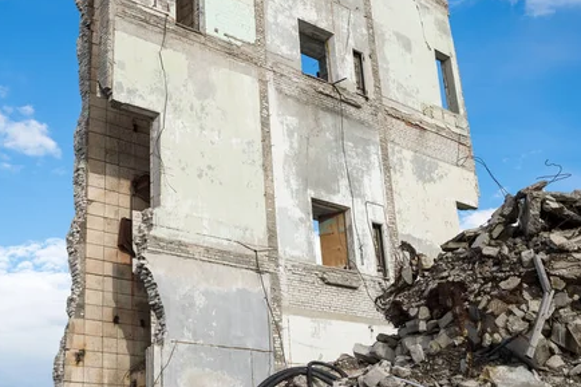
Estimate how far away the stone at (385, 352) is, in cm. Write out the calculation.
Endpoints: (372, 351), (394, 351)
Actual span ≈ 25.0 cm
Span in the image = 394 − 372 = 22 px
Focal length ≈ 740 px
Distance from the camera = focal length × actual span / span in the image = 740 × 25.0 / 22 = 840.9 cm
